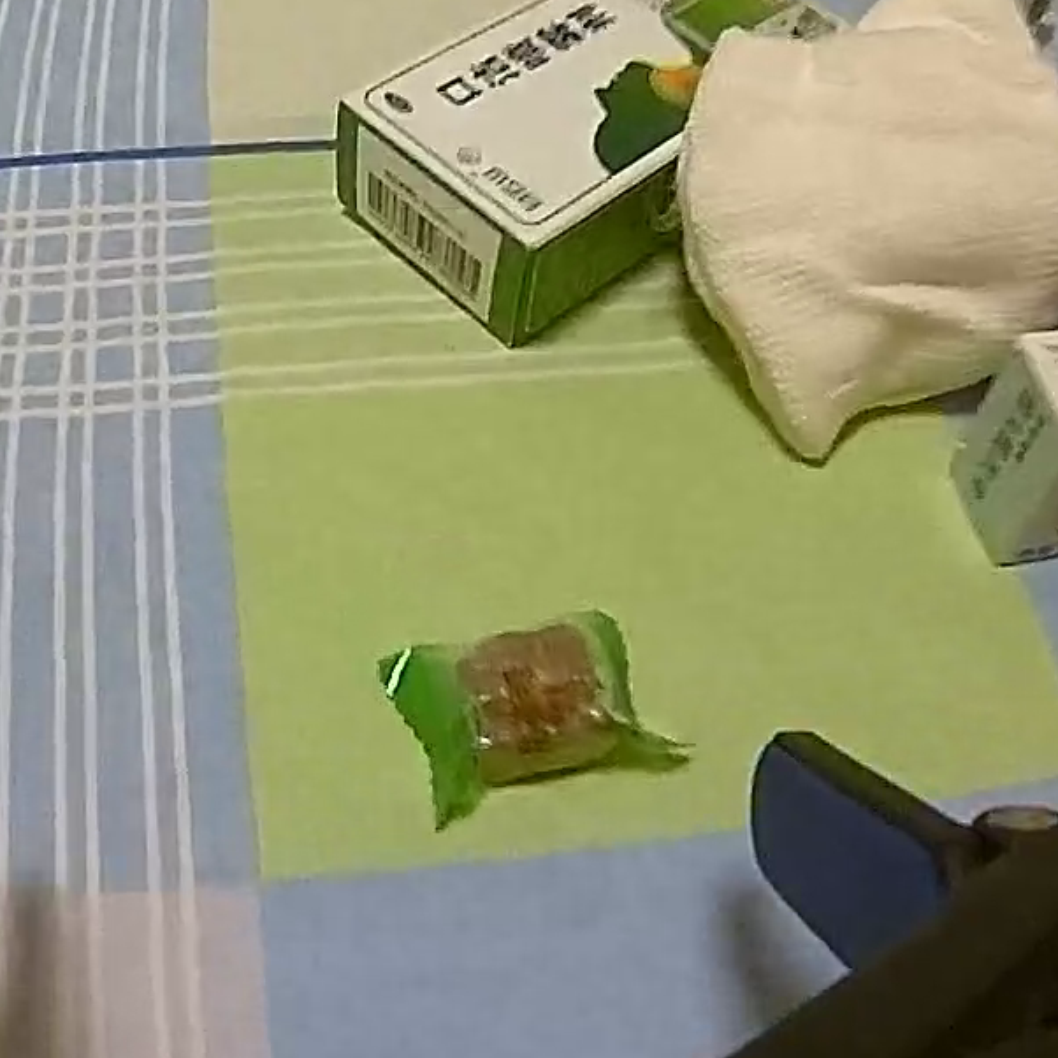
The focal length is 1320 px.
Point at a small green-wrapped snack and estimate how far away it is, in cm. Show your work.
Pixel: (540, 702)
Endpoints: (511, 632), (550, 776)
Size in the image = √((550 - 511)² + (776 - 632)²) = 149 px
True size ≈ 2.4 cm
Distance from the camera = focal length · true size / size in the image = 1320 · 2.4 / 149 = 21.3 cm
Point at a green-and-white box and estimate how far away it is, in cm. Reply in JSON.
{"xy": [512, 162], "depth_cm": 25.3}
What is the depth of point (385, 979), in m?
0.184
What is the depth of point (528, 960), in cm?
18.5
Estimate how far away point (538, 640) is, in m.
0.205
